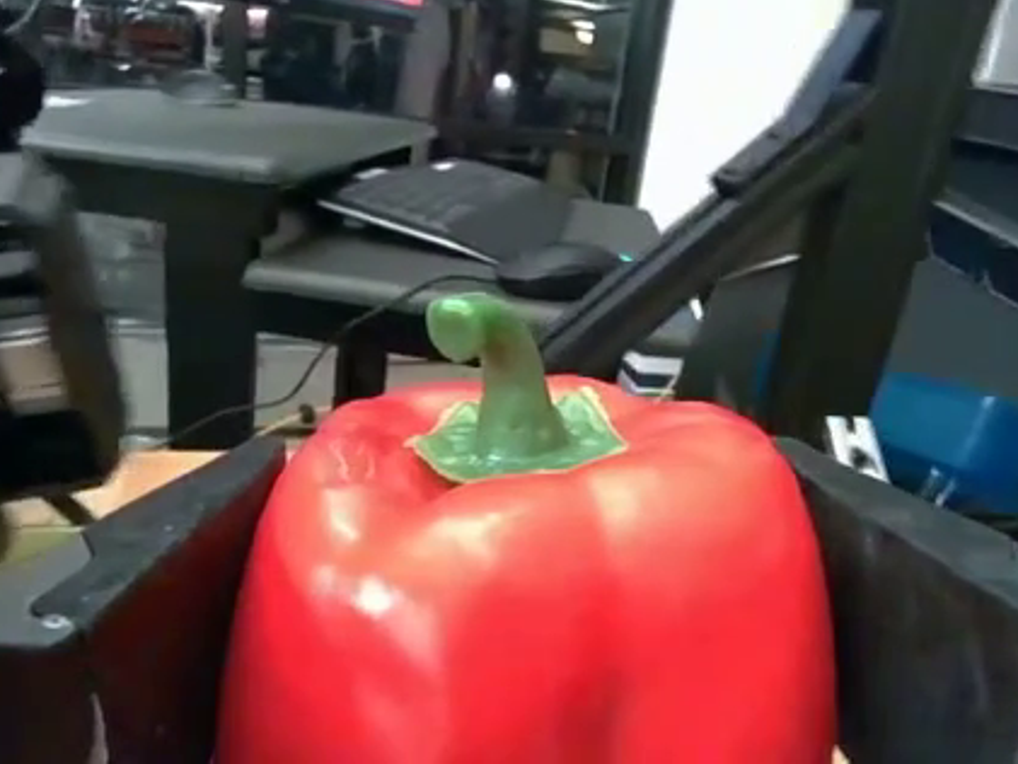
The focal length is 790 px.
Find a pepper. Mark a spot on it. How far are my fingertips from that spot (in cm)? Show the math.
Where the fingertips would meet: pixel (527, 473), depth ≈ 11.0 cm
Pepper: pixel (530, 595), depth ≈ 7.1 cm
Ahead = object depth − fingertip depth = 7.1 − 11.0 = -3.9 cm
Right of the fingertips ≈ -0.3 cm
Down from the fingertips ≈ 0.4 cm
Total distance = √(ahead² + right² + down²) = √((-3.9)² + (-0.3)² + 0.4²) = 3.9 cm
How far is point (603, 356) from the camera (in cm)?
28.1
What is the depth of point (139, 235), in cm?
59.4
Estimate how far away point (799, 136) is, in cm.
27.3
